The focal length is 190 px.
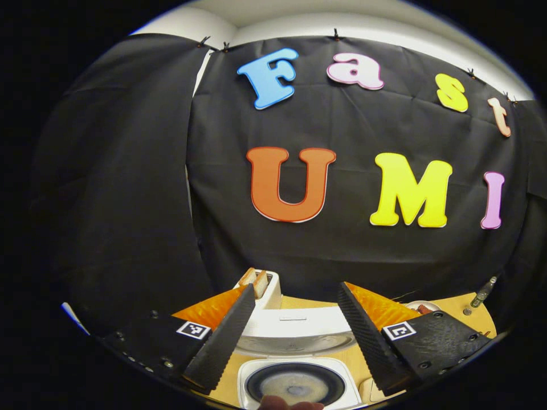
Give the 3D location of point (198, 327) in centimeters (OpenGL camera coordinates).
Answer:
(-4.3, -7.1, -6.8)

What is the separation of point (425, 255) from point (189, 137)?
1.112 m

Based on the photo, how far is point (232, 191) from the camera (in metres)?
0.689

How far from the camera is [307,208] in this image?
0.636 m

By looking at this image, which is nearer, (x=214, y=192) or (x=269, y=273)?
(x=269, y=273)

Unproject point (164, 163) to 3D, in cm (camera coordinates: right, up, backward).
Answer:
(-40.3, 16.9, -56.2)

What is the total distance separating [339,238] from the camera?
0.597 m

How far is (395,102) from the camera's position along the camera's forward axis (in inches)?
18.27

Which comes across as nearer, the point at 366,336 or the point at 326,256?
the point at 366,336

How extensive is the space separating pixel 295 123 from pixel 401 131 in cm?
39.7

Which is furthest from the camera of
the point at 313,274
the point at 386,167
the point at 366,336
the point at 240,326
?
the point at 313,274

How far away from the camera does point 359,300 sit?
10.1 centimetres

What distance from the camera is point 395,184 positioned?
531mm

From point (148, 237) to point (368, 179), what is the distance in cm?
81.1

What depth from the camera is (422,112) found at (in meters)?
0.434

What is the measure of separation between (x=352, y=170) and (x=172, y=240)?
0.726 meters

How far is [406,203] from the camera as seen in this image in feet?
1.722
